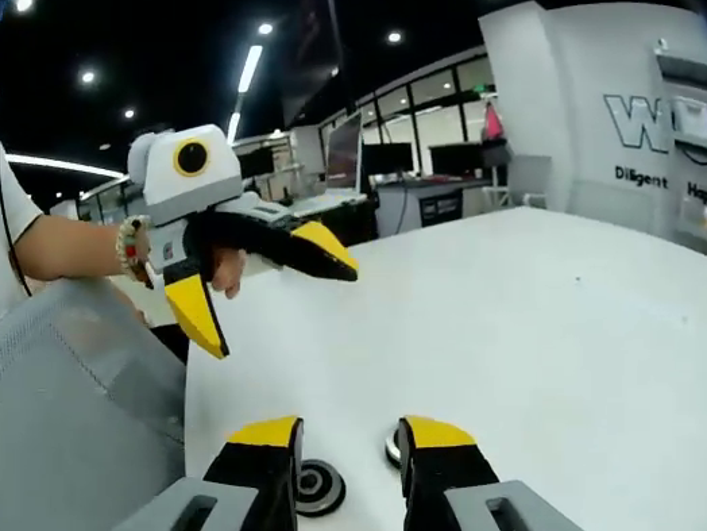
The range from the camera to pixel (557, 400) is 0.180 metres.
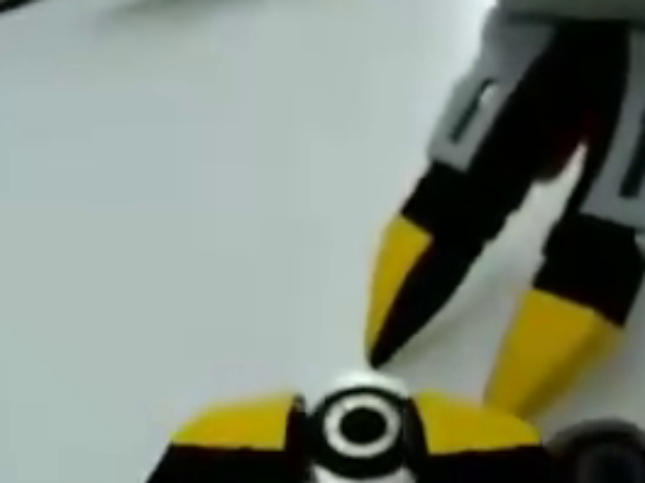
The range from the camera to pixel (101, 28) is 0.607 metres.
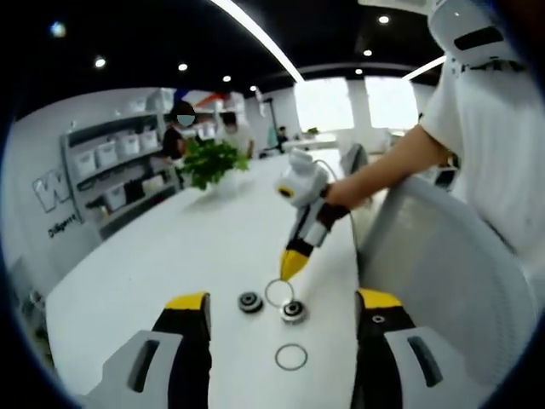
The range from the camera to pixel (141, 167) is 2.188 metres.
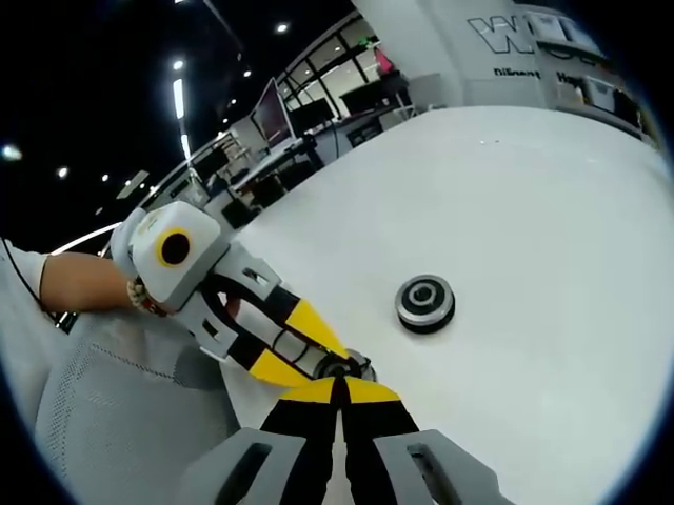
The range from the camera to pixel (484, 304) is 0.134 metres.
